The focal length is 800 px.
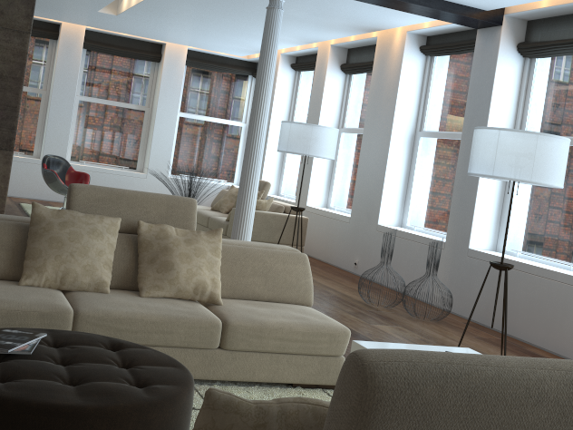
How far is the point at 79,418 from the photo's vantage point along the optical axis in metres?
2.66

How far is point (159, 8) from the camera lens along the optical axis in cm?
1035

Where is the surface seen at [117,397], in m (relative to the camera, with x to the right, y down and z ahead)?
(-0.58, 0.63, 2.79)

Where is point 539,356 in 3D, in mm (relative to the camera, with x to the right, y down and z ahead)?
(2046, 1134, 6717)

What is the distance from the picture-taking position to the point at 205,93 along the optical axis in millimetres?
14631

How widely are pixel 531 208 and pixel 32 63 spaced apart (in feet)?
29.6

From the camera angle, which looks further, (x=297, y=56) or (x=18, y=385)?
(x=297, y=56)

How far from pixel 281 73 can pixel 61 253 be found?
30.4 feet

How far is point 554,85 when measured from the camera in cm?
773

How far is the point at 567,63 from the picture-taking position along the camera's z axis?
7.60m

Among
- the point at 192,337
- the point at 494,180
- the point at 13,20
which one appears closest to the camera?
the point at 192,337

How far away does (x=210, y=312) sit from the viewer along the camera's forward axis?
440 centimetres

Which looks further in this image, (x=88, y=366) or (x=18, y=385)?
(x=88, y=366)

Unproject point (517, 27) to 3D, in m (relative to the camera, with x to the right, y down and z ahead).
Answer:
(2.29, -1.86, 8.00)

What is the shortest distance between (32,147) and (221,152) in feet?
11.2

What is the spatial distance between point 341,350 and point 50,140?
9893mm

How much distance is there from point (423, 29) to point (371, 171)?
6.04ft

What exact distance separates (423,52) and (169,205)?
5629 mm

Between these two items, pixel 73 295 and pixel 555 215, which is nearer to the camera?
pixel 73 295

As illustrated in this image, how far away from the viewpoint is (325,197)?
1167cm

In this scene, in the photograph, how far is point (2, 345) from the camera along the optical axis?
3.11 meters

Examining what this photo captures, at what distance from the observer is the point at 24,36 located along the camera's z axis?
6581 millimetres

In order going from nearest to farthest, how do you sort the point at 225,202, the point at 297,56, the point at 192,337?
1. the point at 192,337
2. the point at 225,202
3. the point at 297,56
